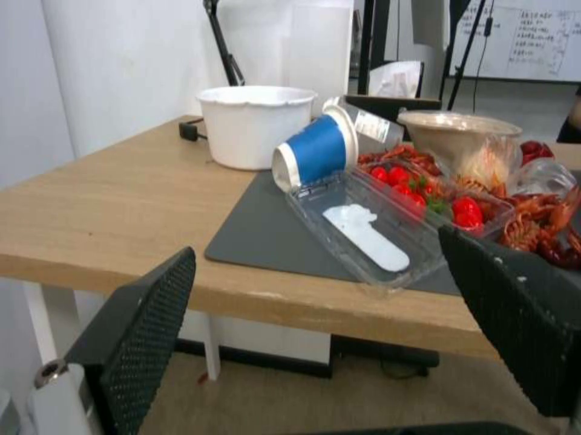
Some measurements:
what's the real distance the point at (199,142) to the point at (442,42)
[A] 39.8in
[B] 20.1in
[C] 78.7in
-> A
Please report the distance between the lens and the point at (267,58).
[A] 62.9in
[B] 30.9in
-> B
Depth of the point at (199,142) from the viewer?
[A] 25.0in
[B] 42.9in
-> A
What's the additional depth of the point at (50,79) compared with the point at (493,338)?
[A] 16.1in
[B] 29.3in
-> B
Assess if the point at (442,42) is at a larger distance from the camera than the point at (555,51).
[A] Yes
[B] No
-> B
